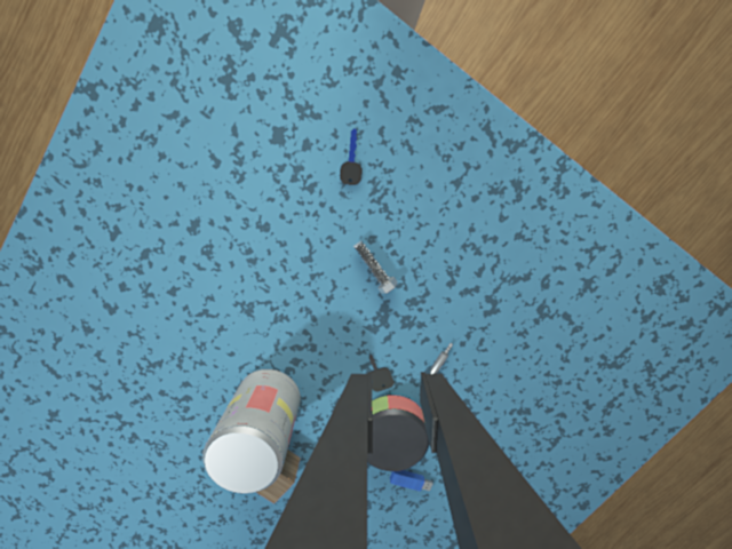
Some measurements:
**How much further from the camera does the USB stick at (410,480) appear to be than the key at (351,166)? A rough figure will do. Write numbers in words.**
Nine centimetres.

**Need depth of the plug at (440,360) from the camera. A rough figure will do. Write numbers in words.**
Forty-three centimetres.

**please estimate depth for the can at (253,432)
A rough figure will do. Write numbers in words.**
Thirty-four centimetres.

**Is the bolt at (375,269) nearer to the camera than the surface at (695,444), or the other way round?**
The bolt at (375,269).

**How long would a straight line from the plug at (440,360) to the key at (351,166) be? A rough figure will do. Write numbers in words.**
Twenty-four centimetres.

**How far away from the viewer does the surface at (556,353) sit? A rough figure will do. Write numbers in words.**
Forty-four centimetres.

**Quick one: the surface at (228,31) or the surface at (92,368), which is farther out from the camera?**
The surface at (92,368).

